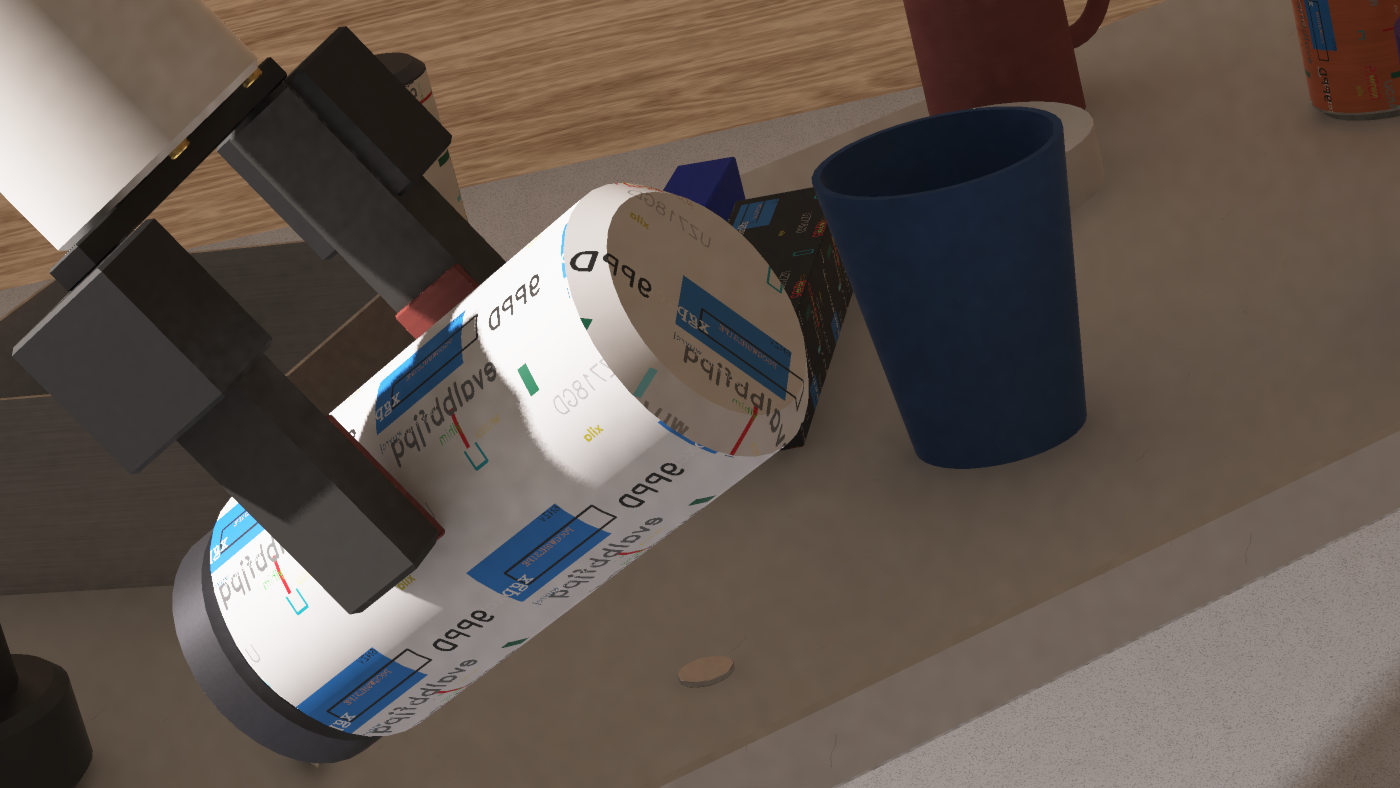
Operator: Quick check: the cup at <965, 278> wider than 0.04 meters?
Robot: Yes.
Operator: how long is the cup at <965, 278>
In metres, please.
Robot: 0.13 meters.
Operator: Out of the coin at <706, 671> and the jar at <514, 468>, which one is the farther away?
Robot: The coin.
